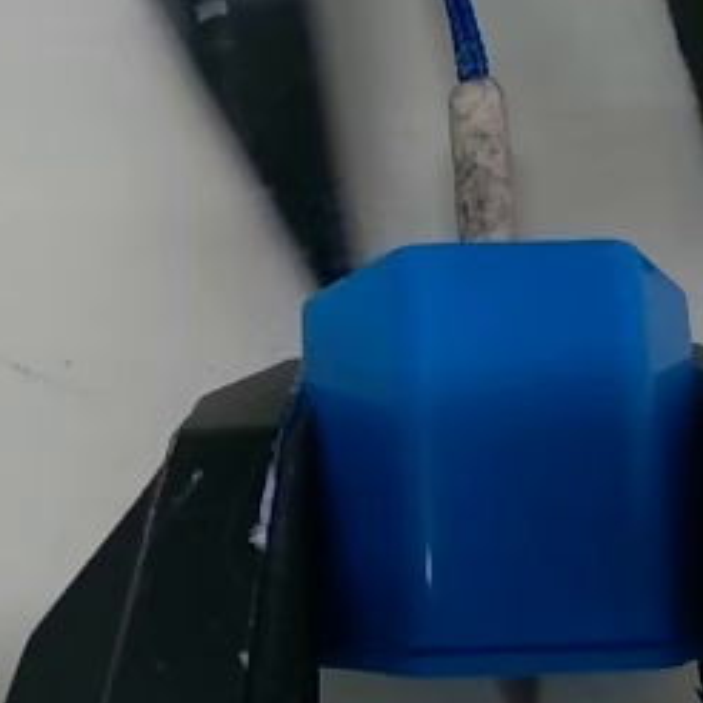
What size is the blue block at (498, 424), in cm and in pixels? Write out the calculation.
Real span ≈ 3.0 cm
Endpoints: (493, 244), (506, 675)
Span in pixels = sqrt((506 - 493)^2 + (675 - 244)^2) = 431 px
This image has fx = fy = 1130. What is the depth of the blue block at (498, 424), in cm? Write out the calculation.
Depth = focal length * real span / span in pixels = 1130 * 3.0 / 431 = 7.9 cm
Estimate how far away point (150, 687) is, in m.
0.061
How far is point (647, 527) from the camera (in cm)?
7.6
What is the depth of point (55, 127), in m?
0.108
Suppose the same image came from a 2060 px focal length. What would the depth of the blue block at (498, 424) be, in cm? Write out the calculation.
Depth = focal length * real span / span in pixels = 2060 * 3.0 / 431 = 14.3 cm
